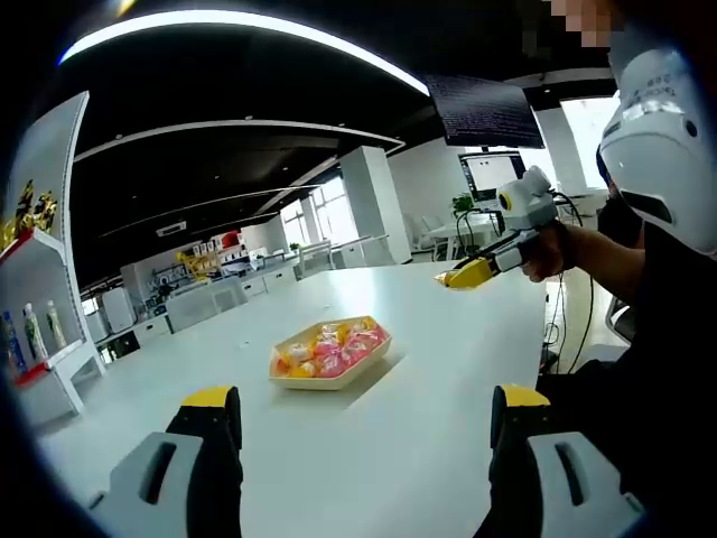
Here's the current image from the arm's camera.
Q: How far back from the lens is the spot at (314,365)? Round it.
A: 32 centimeters.
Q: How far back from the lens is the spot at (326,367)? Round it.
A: 31 centimeters.
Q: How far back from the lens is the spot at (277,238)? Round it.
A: 579 centimeters.
